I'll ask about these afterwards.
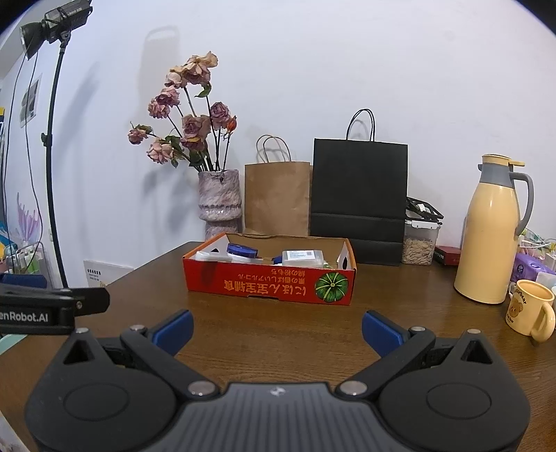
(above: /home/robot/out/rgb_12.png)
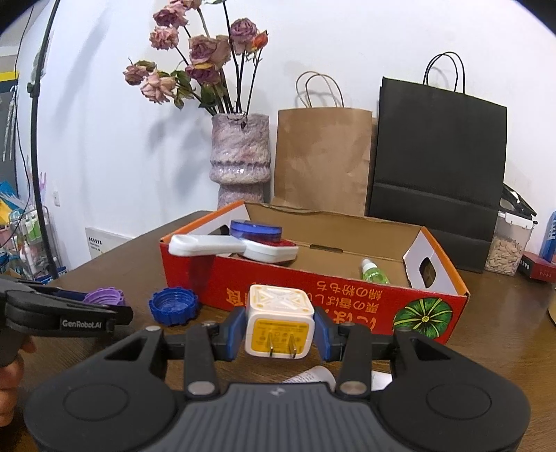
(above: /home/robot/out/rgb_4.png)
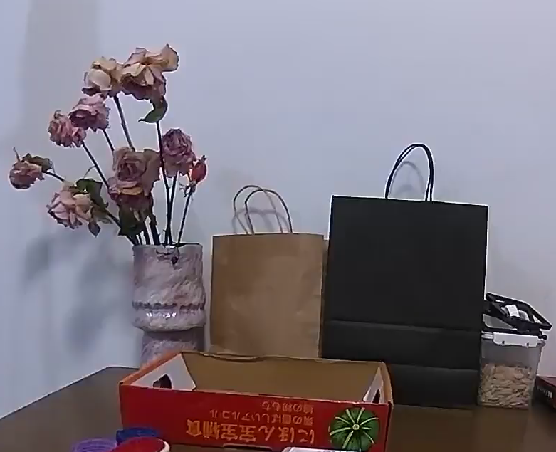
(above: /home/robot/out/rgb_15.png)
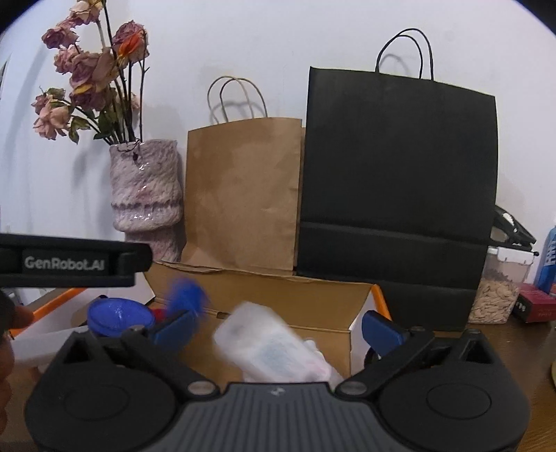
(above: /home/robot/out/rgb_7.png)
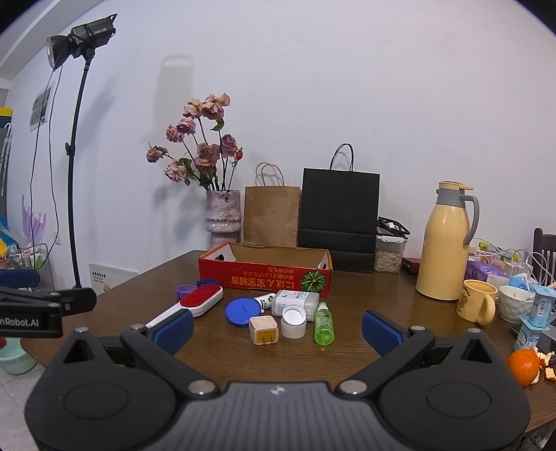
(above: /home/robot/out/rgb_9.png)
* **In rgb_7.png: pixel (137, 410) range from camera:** 42 mm
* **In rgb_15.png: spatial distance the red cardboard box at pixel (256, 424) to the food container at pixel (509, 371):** 447 mm
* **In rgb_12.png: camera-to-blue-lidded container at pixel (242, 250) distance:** 526 mm
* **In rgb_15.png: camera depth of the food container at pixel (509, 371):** 773 mm
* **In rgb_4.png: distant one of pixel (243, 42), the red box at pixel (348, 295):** pixel (243, 42)
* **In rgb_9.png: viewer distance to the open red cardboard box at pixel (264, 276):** 609 mm
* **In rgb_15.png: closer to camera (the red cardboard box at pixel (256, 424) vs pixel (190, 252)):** the red cardboard box at pixel (256, 424)
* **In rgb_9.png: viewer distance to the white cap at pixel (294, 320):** 423 mm
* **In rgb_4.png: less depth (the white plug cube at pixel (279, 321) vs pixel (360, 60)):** the white plug cube at pixel (279, 321)
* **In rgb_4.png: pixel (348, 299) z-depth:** 222 mm
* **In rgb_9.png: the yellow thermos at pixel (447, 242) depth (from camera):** 554 mm
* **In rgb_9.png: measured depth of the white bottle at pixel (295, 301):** 475 mm
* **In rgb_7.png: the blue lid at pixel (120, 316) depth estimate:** 189 mm
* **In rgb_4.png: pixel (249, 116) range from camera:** 451 mm
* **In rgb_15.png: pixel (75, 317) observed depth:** 1044 mm
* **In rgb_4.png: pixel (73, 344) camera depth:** 194 mm
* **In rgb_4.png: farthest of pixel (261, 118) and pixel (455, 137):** pixel (261, 118)
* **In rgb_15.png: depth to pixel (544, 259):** 871 mm
